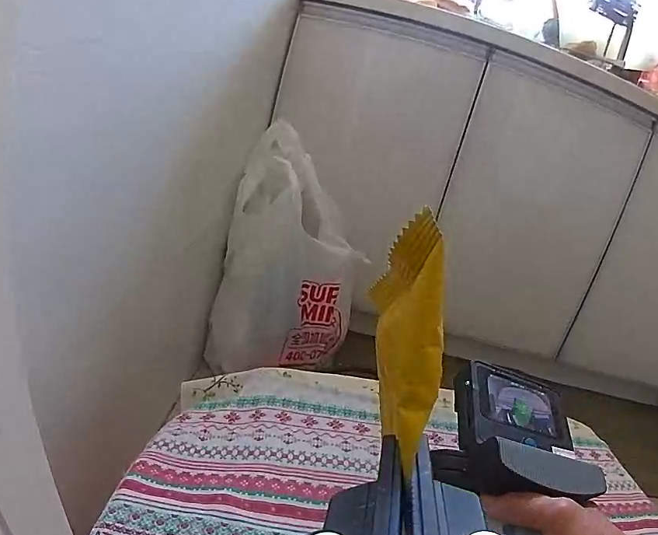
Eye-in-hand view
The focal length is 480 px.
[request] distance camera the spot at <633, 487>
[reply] approx. 46.7 cm
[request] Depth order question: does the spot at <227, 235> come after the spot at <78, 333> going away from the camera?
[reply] yep
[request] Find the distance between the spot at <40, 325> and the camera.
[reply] approx. 38.9 cm
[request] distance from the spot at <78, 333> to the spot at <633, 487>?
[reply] approx. 68.5 cm
